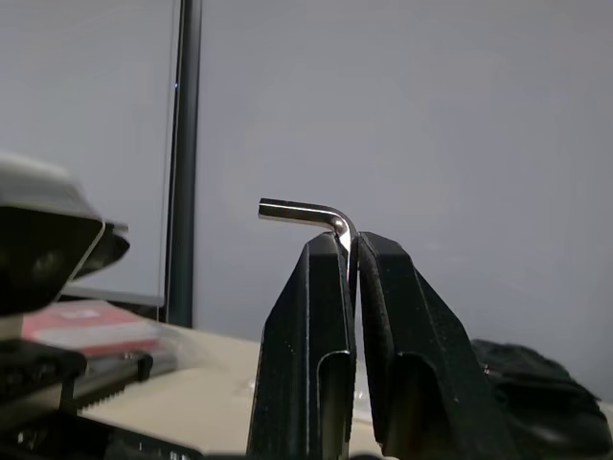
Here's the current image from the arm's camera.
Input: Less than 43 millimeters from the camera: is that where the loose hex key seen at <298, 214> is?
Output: no
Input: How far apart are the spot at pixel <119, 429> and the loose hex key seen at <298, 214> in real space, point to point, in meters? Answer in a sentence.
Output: The distance from the spot at pixel <119, 429> to the loose hex key seen at <298, 214> is 0.086 meters.
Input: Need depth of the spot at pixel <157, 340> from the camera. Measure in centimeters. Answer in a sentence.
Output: The estimated depth of the spot at pixel <157, 340> from the camera is 50.7 centimeters.
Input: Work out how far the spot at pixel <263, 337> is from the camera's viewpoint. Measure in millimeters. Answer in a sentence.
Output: The z-distance from the camera to the spot at pixel <263, 337> is 63 millimeters.
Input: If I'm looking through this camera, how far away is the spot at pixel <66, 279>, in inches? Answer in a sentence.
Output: In this image, the depth of the spot at pixel <66, 279> is roughly 4.9 inches.
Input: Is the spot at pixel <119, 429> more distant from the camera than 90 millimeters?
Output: yes
